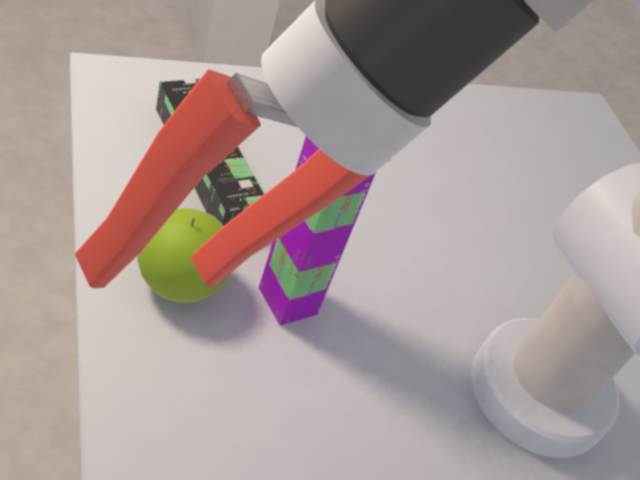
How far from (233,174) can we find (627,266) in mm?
383

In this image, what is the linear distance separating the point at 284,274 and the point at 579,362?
25.5 centimetres

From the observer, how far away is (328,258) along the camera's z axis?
67.8cm

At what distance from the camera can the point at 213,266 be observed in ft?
1.326

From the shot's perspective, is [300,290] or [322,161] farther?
[300,290]

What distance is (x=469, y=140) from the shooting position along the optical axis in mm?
993

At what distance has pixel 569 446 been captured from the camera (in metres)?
0.687

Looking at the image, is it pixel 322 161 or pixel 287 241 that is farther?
pixel 287 241

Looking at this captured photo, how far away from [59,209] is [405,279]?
101.7 cm

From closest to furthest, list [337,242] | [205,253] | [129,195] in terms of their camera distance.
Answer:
[129,195] < [205,253] < [337,242]

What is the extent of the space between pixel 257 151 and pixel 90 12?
55.26 inches

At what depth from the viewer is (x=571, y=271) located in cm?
87.7

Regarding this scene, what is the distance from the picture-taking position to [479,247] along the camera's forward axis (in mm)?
865

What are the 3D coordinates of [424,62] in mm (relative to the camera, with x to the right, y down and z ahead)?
(38, -64, 288)

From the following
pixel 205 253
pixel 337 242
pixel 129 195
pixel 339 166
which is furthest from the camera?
pixel 337 242

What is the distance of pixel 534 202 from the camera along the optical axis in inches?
37.09

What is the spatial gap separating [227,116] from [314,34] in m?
0.047

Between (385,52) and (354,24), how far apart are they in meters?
0.016

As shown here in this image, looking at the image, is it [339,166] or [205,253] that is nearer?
[339,166]

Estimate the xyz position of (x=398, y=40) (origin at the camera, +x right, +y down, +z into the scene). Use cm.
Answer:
(2.8, -7.1, 28.5)

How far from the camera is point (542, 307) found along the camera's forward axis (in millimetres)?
828

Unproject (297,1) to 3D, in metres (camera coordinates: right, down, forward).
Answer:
(-0.067, -0.707, 2.376)

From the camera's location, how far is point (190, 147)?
0.962ft
